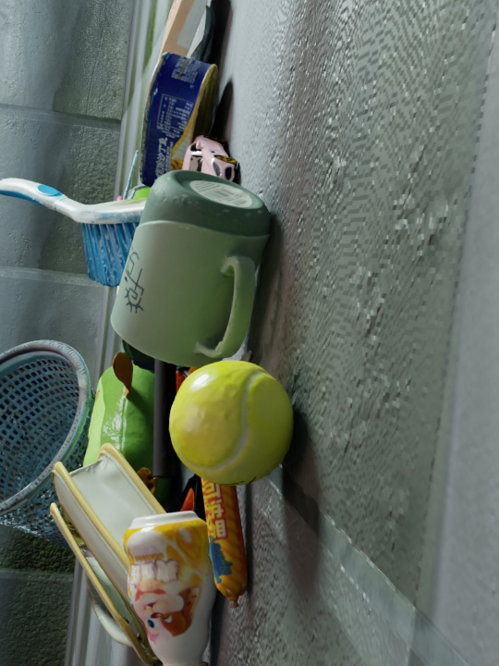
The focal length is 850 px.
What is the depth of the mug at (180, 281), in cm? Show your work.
Edge pixels: (224, 178), (165, 362)
True size ≈ 12.2 cm
Size in pixels = sqrt((224 - 165)^2 + (362 - 178)^2) = 193 px
Distance from the camera = focal length * true size / size in pixels = 850 * 12.2 / 193 = 53.7 cm
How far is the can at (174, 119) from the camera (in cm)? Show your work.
Edge pixels: (178, 55), (148, 186)
True size ≈ 12.6 cm
Size in pixels = sqrt((178 - 148)^2 + (186 - 55)^2) = 134 px
Distance from the camera = focal length * true size / size in pixels = 850 * 12.6 / 134 = 79.9 cm
